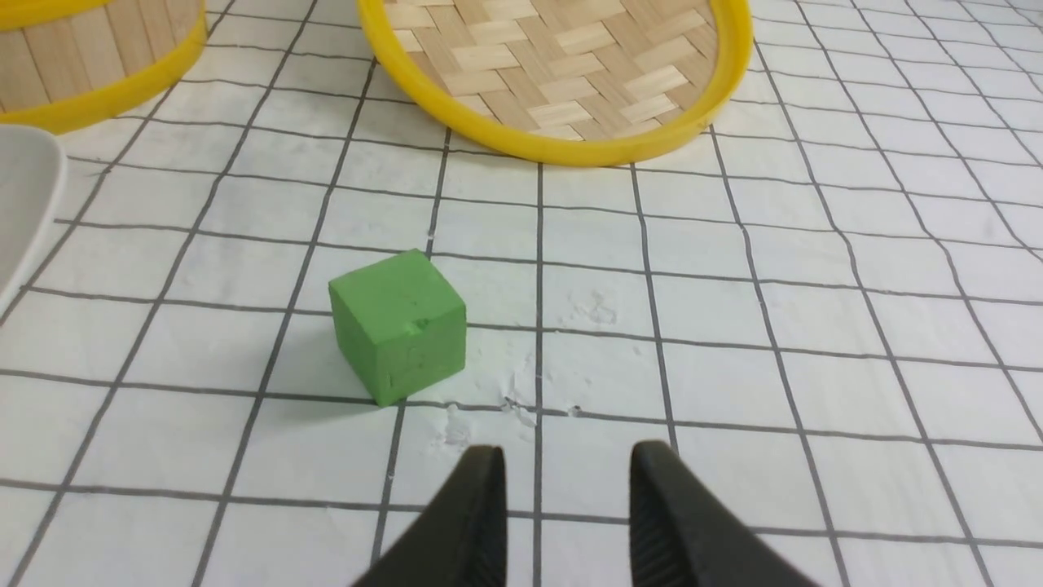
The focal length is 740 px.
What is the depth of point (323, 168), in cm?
34.8
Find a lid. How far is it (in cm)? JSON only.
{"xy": [561, 64], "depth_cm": 41.4}
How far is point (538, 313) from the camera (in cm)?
29.5
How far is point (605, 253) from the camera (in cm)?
32.5
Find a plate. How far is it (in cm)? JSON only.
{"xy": [25, 205], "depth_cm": 29.1}
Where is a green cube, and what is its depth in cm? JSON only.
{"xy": [398, 324], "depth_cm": 23.7}
